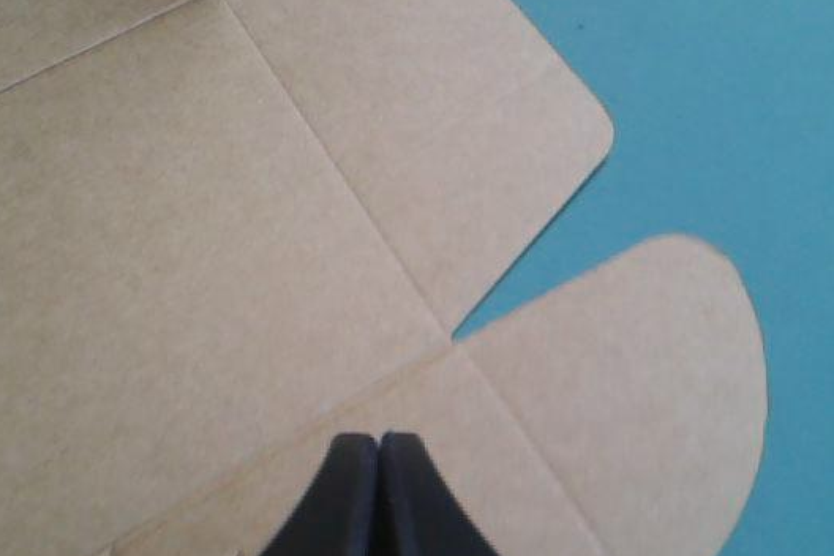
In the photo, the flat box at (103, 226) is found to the left of the gripper.
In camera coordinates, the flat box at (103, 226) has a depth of 285 millimeters.
